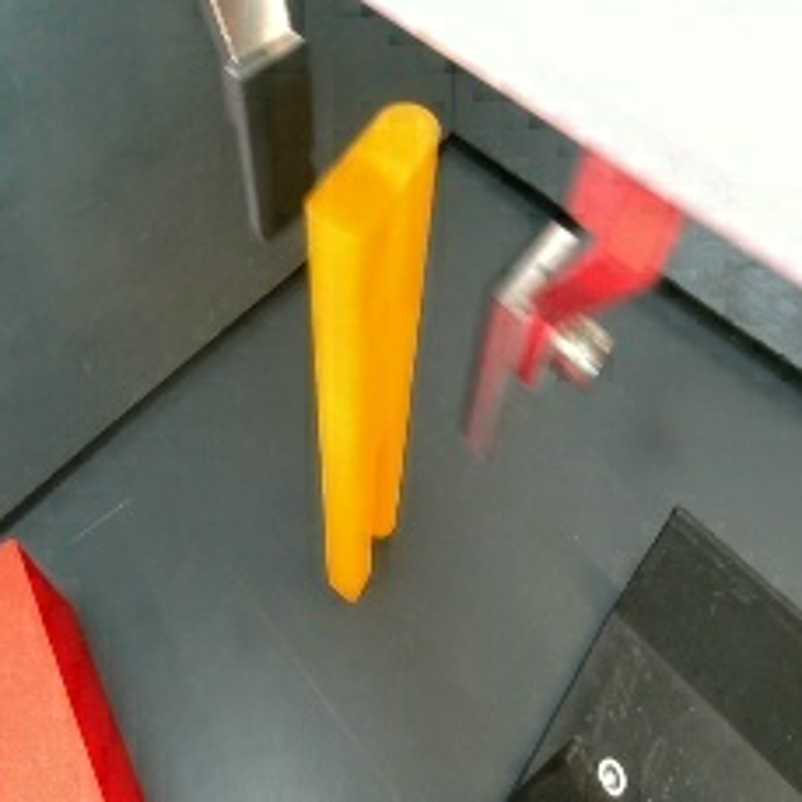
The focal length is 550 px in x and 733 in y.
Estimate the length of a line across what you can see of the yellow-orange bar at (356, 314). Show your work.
Real size ≈ 13.6 cm
Edges: (328, 569), (379, 117)
Apparent size = √((379 − 328)² + (569 − 117)²) = 455 px
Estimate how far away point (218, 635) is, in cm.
22.6
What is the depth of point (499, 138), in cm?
35.1
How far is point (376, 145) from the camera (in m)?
0.124
